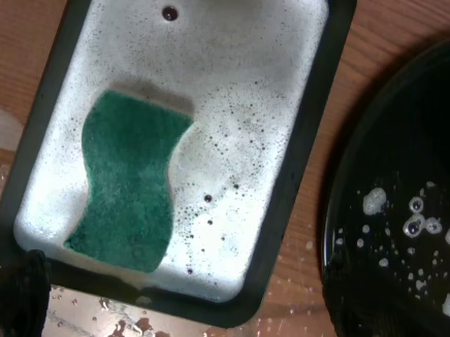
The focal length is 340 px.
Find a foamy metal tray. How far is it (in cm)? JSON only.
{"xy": [213, 39], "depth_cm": 25.2}
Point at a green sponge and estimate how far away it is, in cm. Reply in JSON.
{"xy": [133, 131], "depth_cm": 24.5}
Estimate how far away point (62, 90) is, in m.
0.236
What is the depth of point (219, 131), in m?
0.253
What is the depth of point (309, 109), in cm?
26.0
